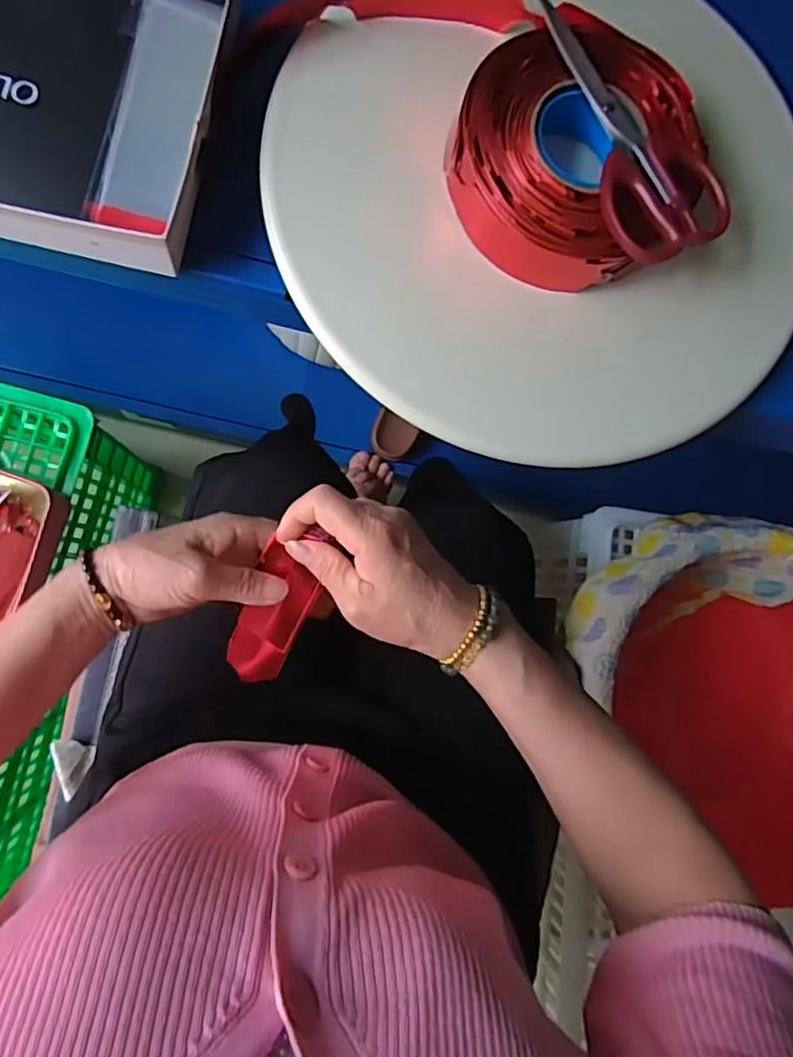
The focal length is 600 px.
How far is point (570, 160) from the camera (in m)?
0.391
